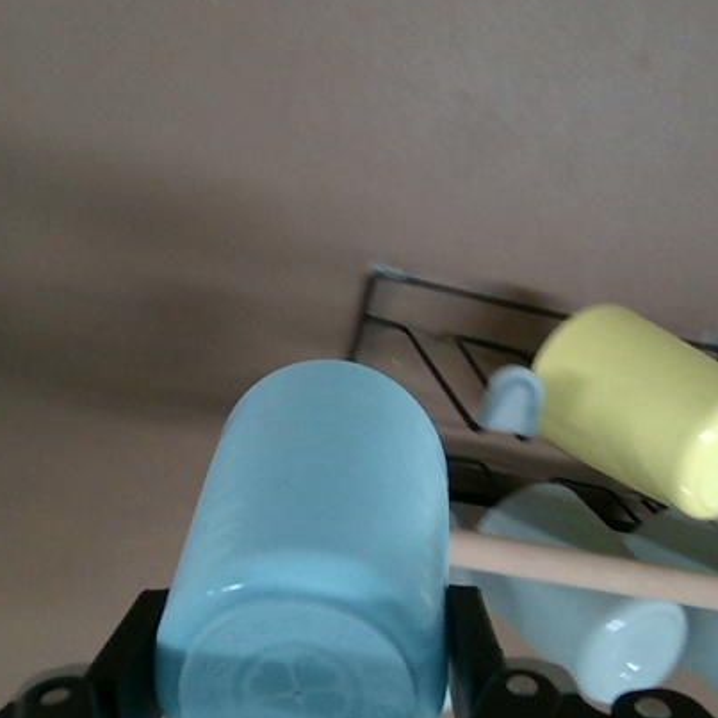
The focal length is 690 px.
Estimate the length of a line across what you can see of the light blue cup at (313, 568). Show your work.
Physical span ≈ 5.4 cm
Edge pixels: (178, 567), (445, 570)
Span in the image = √((445 - 178)² + (570 - 567)²) = 267 px
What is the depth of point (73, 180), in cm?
36.7
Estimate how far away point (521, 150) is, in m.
0.378
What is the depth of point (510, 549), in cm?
24.7
